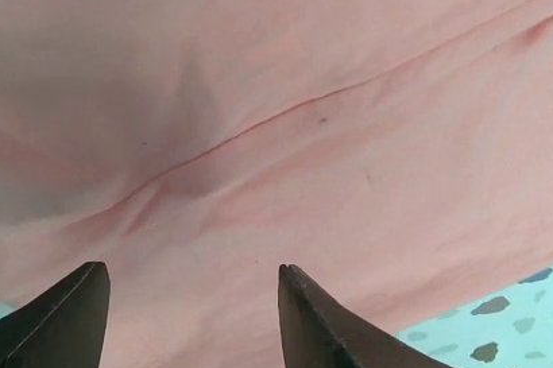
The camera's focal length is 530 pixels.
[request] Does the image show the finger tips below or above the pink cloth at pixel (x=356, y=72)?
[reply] In the image, the finger tips are below the pink cloth at pixel (x=356, y=72).
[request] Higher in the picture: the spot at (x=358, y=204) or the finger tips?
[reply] The spot at (x=358, y=204) is higher in the picture.
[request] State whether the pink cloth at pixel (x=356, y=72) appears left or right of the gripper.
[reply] Relative to my fingers, the pink cloth is on my right.
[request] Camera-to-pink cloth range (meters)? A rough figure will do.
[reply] The camera is separated from the pink cloth by 0.18 m.
